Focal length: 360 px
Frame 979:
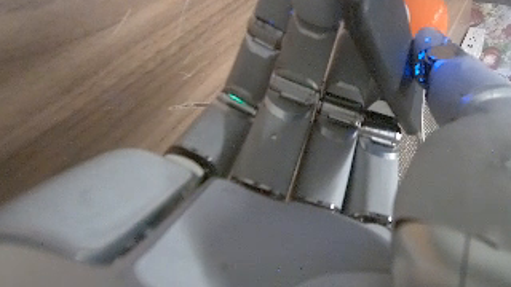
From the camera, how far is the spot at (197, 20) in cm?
Roughly 21.6 centimeters

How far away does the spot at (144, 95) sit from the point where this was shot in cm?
Roughly 20.5 centimeters

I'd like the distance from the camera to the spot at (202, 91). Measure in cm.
Roughly 23.2 centimeters

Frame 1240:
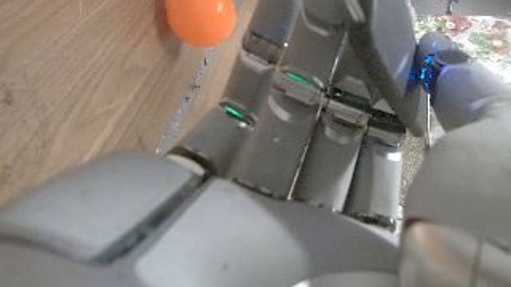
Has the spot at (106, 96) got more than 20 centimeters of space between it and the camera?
Yes

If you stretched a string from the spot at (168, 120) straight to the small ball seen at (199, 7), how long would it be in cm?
Roughly 12.3 centimeters

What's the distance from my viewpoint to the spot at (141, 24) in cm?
Roughly 39.4 centimeters

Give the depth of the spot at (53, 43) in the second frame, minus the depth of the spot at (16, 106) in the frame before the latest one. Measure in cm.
12.2 centimeters

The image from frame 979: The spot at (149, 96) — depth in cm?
Roughly 20.7 centimeters

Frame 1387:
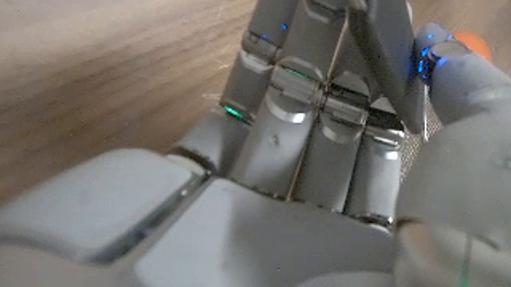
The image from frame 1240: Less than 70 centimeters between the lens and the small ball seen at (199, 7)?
Yes

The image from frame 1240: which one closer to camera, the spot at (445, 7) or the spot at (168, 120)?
The spot at (168, 120)

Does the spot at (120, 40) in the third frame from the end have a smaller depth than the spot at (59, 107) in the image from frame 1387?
No

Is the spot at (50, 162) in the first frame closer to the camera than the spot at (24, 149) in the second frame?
Yes

